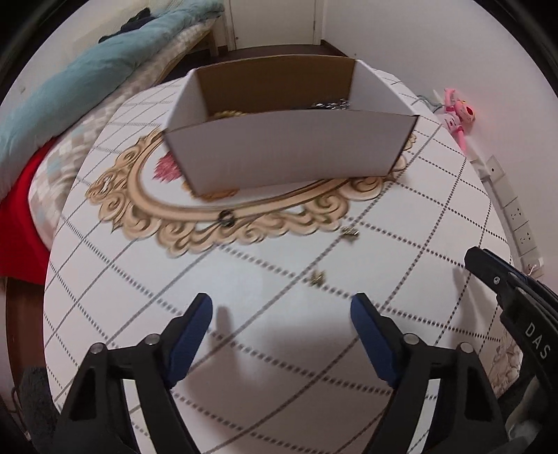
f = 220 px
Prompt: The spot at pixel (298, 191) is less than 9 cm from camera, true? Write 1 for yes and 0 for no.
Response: 0

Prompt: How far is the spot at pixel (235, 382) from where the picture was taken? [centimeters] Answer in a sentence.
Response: Its depth is about 11.3 cm.

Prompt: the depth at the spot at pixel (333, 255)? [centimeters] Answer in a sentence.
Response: I'd estimate 14.8 cm.

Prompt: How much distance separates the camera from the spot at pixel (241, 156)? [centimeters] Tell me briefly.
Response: 14.0 cm or so.

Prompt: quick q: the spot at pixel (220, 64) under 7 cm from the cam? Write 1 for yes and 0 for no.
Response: 0

